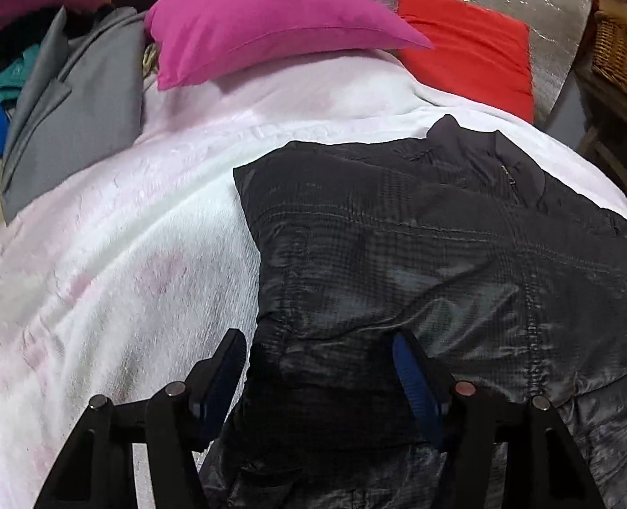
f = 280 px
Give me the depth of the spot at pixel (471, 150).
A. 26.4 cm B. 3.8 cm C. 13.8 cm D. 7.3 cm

A.

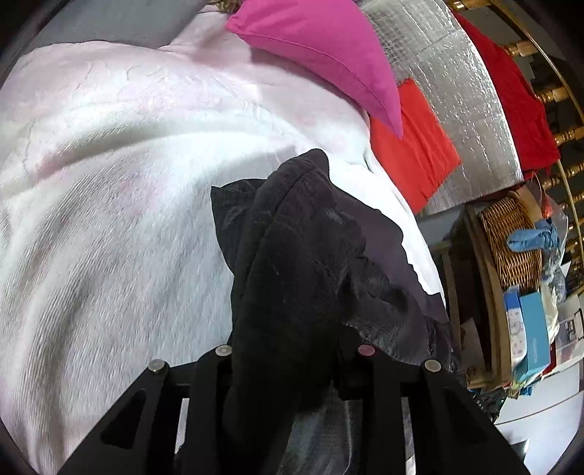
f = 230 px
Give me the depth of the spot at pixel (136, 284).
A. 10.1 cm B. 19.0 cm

A.

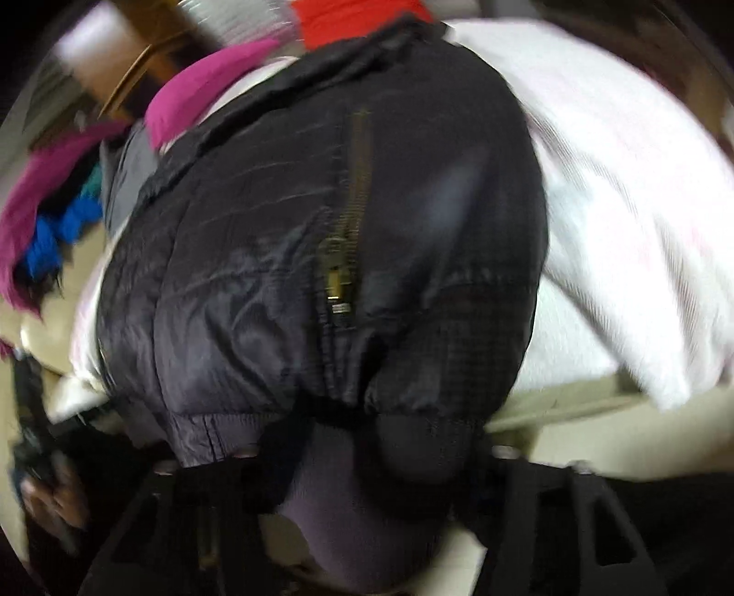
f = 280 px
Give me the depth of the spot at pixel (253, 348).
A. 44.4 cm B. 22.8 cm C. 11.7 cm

C.

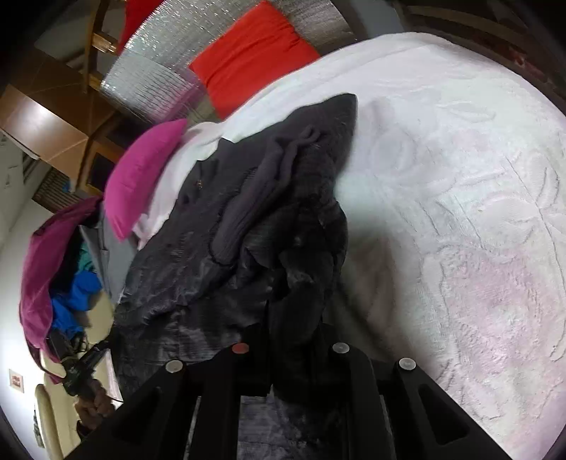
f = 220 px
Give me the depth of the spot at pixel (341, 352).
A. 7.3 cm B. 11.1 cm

A.

